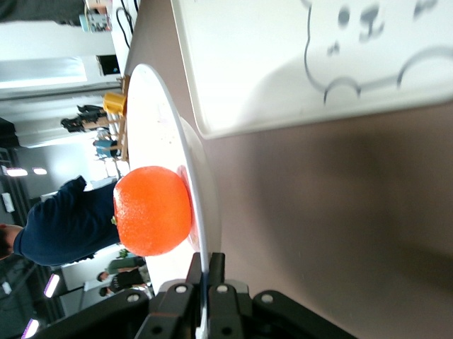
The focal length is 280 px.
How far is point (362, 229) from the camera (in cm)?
19.9
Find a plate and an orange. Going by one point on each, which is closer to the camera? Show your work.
Plate: pixel (163, 139), depth ≈ 25.5 cm
Orange: pixel (153, 212), depth ≈ 19.3 cm
Depths: 19.3 < 25.5
Closer: orange
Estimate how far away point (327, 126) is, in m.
0.207
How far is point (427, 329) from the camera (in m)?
0.172
